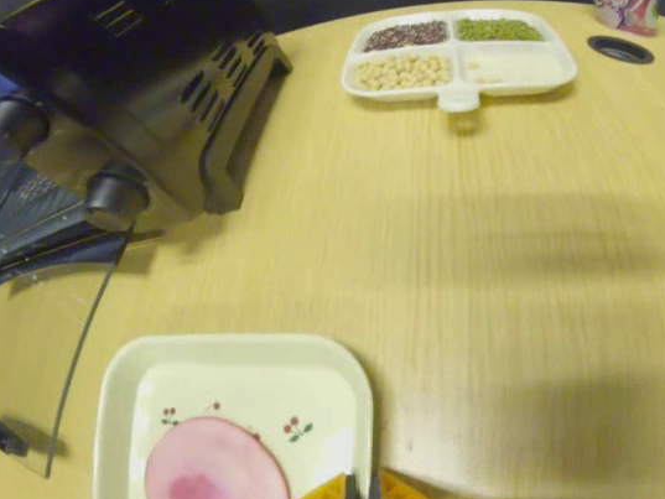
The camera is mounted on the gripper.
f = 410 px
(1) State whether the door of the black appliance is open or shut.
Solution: The door is open.
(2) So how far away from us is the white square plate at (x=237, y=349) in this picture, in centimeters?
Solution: 17.5 centimeters, roughly.
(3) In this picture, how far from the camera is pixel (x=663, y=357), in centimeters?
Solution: About 11.4 centimeters.
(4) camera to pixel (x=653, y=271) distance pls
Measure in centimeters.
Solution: Close to 13.4 centimeters.
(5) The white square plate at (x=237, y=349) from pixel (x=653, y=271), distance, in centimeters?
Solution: It's about 19.4 centimeters.
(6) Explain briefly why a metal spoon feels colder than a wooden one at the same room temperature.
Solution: Metal conducts heat away from your hand faster than wood does.
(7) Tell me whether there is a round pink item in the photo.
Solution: Yes, there is.
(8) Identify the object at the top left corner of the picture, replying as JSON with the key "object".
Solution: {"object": "black toaster oven"}
